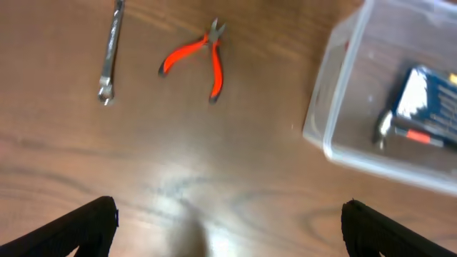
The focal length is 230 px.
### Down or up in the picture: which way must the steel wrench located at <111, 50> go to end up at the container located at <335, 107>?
down

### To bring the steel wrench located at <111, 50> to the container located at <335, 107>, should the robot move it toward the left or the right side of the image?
right

